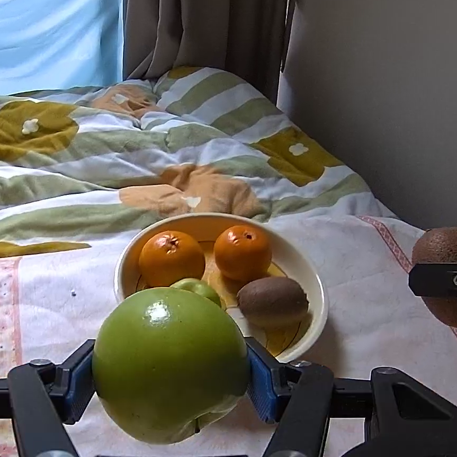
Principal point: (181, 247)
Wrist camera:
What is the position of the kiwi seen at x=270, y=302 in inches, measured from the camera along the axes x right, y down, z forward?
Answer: 3.5, 1.6, 13.6
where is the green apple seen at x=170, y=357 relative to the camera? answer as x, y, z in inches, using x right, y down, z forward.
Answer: 0.0, 1.2, 4.5
